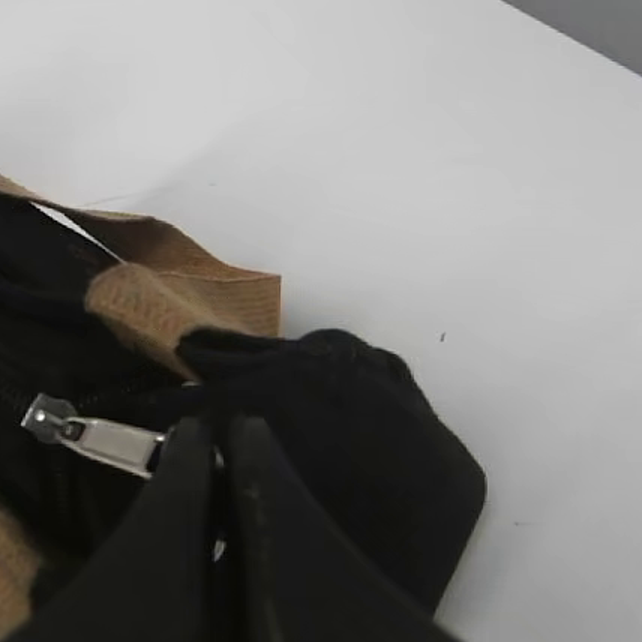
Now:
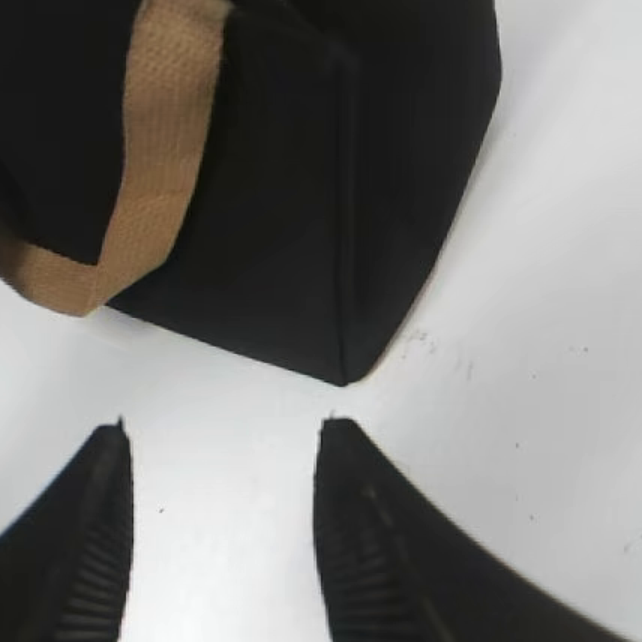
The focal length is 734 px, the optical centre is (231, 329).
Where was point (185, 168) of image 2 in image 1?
out of view
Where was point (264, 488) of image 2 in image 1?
out of view
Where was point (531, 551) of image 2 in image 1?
out of view
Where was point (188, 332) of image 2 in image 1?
out of view
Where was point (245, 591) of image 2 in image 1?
out of view
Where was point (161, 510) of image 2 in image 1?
out of view
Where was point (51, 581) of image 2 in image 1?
on the gripper
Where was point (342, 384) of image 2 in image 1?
out of view
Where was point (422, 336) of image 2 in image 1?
out of view
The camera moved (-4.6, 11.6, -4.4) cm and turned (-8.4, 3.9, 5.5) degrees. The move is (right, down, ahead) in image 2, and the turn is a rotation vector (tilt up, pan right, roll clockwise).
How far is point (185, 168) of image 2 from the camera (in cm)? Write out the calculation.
Same point in image 1: out of view, so can't triangulate
Depth by eye ~ 23.3 cm
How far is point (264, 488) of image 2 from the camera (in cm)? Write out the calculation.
Same point in image 1: out of view, so can't triangulate
Depth by eye ~ 32.8 cm
